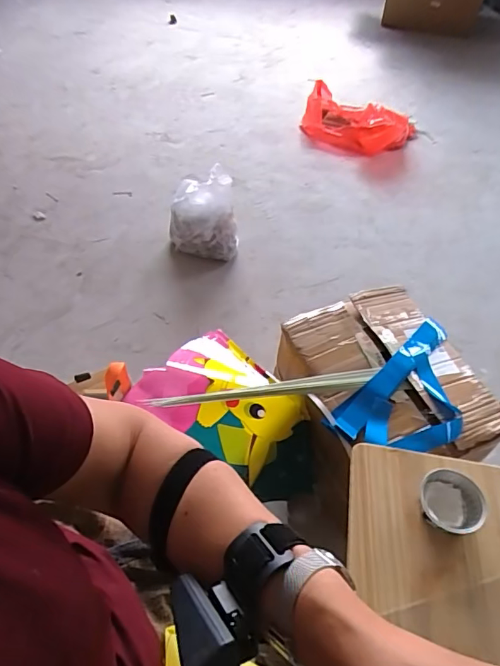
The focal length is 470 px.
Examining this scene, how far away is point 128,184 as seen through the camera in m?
1.972

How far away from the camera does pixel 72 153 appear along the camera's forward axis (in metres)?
2.102

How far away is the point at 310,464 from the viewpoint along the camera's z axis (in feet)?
3.748

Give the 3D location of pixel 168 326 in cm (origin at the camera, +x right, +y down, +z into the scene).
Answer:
(-26.1, -2.1, 150.7)

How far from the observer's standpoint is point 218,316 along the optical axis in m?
1.626

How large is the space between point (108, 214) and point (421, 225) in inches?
49.14

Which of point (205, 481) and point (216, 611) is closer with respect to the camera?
point (216, 611)

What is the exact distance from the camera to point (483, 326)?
1.602 metres

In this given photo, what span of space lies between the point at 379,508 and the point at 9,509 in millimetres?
537

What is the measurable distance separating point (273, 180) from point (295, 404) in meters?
1.329

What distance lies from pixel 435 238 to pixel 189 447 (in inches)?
66.50

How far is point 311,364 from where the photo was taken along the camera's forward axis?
1023 mm

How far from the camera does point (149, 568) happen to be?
1.661ft

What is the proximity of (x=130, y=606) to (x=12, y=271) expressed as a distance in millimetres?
1492

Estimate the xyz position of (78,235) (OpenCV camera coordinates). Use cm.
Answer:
(-67.3, -38.4, 183.4)

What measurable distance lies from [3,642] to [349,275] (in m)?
1.565

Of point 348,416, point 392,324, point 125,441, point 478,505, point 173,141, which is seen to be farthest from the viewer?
point 173,141

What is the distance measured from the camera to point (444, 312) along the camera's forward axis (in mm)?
1634

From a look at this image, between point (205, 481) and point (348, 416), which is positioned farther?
point (348, 416)

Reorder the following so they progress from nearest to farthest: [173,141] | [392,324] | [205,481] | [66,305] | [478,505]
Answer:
[205,481] < [478,505] < [392,324] < [66,305] < [173,141]

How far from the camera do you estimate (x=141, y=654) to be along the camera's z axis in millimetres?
430

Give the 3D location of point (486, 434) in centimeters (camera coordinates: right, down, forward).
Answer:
(47.0, 20.1, 94.7)

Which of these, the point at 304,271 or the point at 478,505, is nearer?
the point at 478,505
